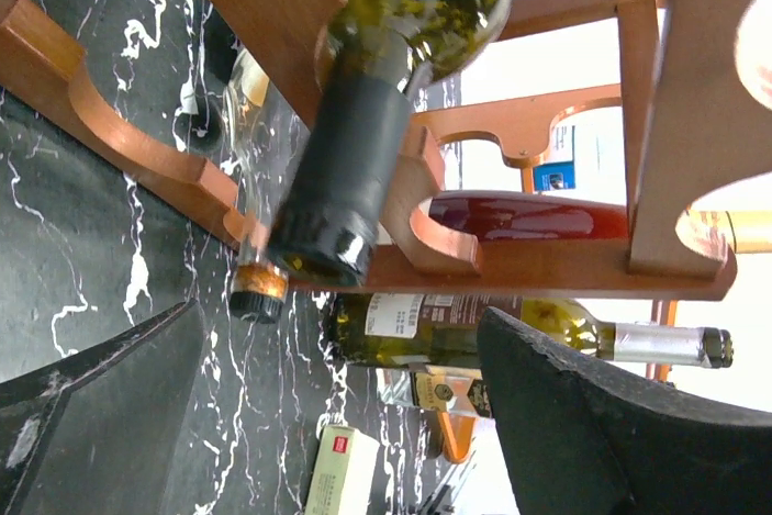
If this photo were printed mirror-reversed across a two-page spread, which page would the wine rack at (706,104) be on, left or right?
left
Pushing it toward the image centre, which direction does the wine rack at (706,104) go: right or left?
left
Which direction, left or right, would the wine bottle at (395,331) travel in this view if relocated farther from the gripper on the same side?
right
